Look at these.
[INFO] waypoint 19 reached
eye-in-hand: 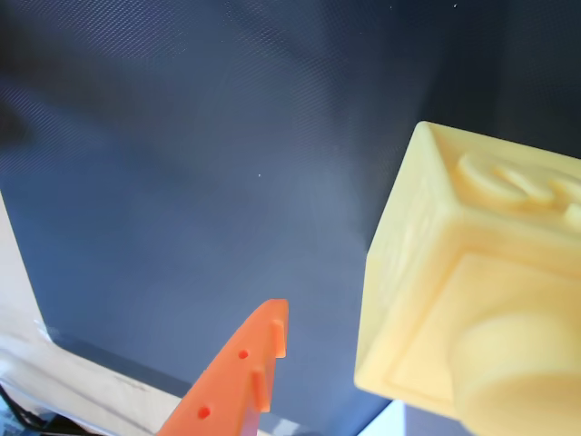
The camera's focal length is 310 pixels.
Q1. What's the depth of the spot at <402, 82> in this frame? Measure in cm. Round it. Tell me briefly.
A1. It's about 12 cm away.

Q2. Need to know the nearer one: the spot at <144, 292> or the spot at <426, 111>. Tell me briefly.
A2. The spot at <426, 111> is closer to the camera.

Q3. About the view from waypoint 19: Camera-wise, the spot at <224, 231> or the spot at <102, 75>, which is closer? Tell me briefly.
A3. the spot at <102, 75>

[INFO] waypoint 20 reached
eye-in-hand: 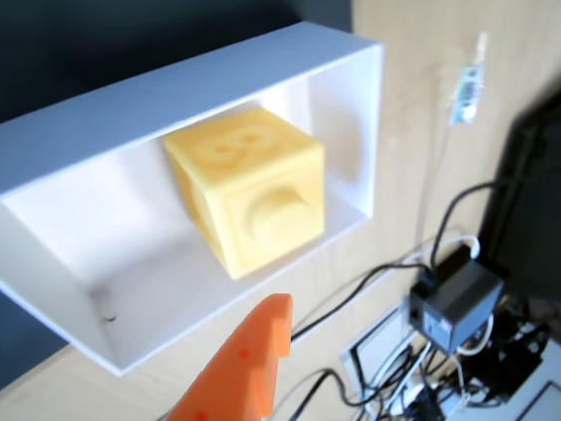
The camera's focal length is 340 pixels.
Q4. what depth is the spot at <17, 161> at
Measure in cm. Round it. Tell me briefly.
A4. Estimated at 10 cm.

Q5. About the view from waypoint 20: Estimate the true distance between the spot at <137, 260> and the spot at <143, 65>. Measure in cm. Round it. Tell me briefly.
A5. My estimate is 9 cm.

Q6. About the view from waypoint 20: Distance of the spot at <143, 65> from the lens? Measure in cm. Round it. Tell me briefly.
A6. Roughly 14 cm.

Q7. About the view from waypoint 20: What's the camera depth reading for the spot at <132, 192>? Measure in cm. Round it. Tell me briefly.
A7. Close to 16 cm.

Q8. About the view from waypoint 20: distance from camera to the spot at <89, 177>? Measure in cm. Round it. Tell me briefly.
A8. About 15 cm from the camera.

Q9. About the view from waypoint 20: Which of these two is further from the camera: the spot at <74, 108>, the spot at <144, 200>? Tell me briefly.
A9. The spot at <144, 200> sits farther back.

